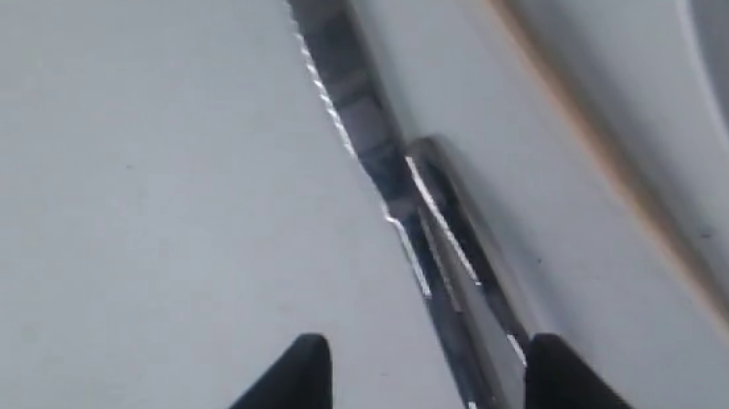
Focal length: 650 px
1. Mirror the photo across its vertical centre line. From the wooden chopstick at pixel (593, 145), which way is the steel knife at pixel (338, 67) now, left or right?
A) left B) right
B)
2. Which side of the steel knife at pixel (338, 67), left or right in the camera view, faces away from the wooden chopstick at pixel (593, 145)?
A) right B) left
B)
